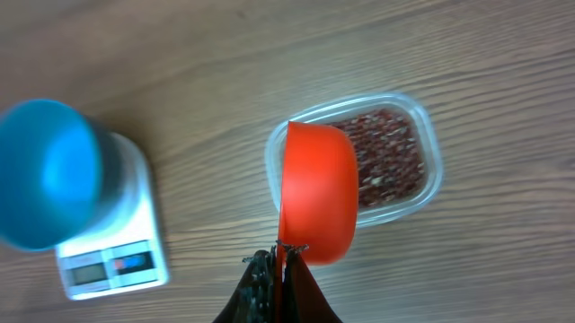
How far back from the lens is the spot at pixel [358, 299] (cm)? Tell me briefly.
The range from the camera to the spot at pixel [358, 299] is 33.0 cm.
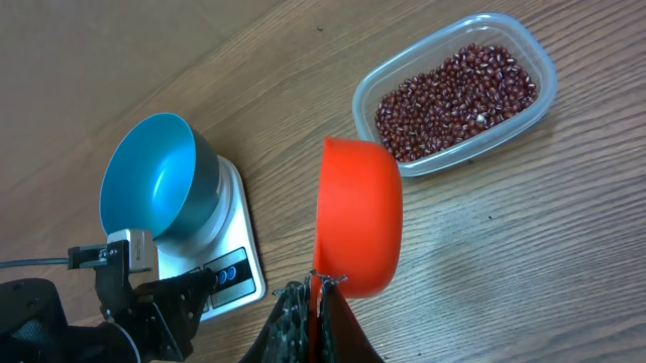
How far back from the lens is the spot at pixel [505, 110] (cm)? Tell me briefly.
The range from the camera to the spot at pixel [505, 110] is 27.8 cm.
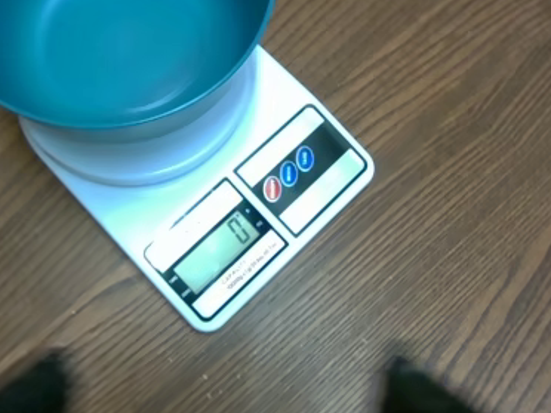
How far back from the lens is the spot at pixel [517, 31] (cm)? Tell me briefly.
The range from the camera to the spot at pixel [517, 31] is 36.6 cm.
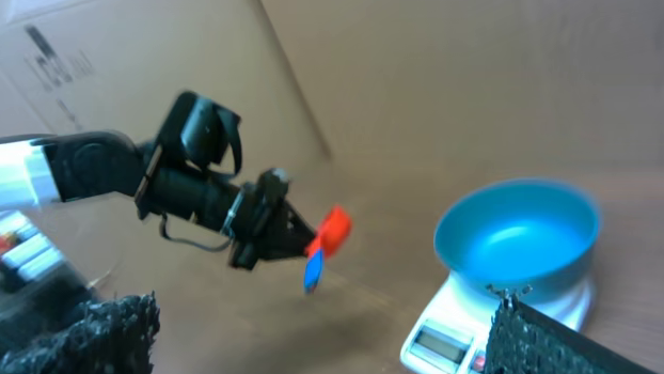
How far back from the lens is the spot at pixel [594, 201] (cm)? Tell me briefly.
The range from the camera to the spot at pixel [594, 201] is 50.0 cm.
